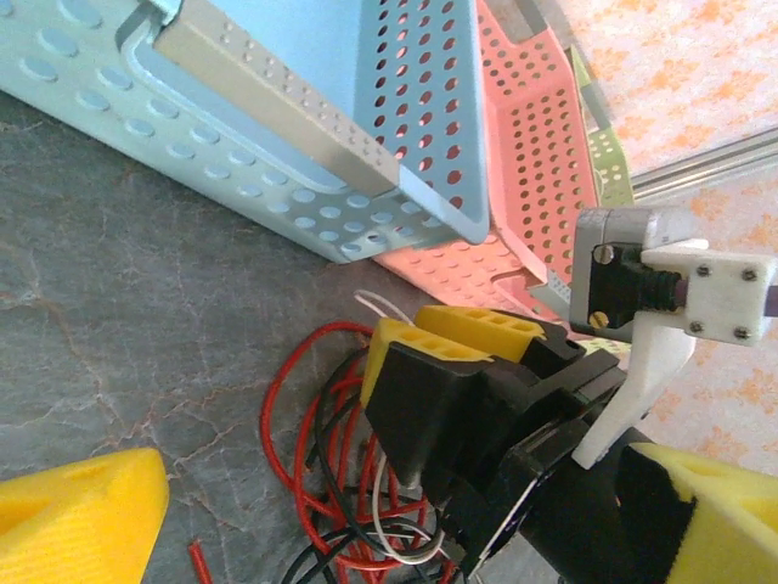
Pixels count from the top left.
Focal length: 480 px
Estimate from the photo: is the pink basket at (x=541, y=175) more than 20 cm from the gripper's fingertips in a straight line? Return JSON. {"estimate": true}
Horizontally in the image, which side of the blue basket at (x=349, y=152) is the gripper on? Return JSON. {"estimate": "right"}
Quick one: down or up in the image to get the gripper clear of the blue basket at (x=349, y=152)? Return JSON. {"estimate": "down"}
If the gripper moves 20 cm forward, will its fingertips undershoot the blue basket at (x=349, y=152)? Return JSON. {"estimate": false}
